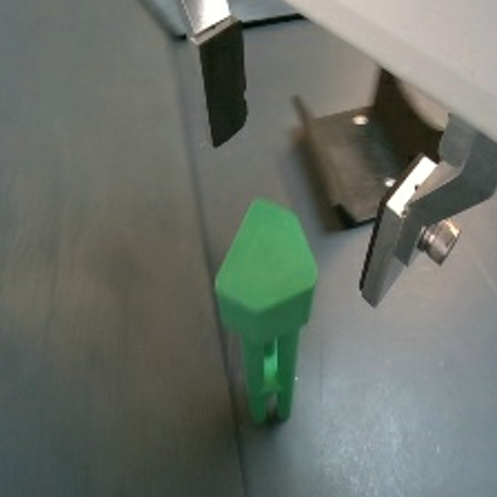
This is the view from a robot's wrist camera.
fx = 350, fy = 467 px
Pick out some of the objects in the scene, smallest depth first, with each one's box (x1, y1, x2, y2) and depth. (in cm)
green plastic peg: [215, 200, 317, 424], 13.9 cm
black metal bracket: [295, 71, 442, 226], 37.4 cm

